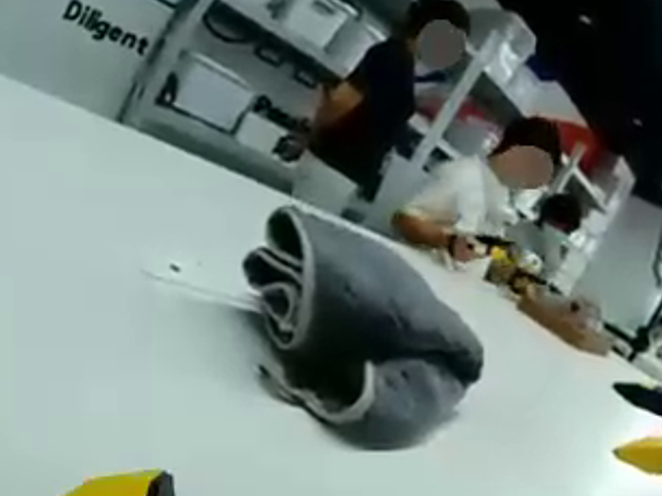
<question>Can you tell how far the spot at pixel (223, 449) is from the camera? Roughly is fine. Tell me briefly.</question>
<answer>It's roughly 0.2 meters from the lens.</answer>
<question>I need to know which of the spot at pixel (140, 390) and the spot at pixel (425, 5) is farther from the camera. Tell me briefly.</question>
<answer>the spot at pixel (425, 5)</answer>
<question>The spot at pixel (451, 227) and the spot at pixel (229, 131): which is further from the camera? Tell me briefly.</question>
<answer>The spot at pixel (229, 131), it's more distant.</answer>
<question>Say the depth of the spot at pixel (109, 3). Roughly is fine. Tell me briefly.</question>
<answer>Somewhere near 2.0 meters.</answer>
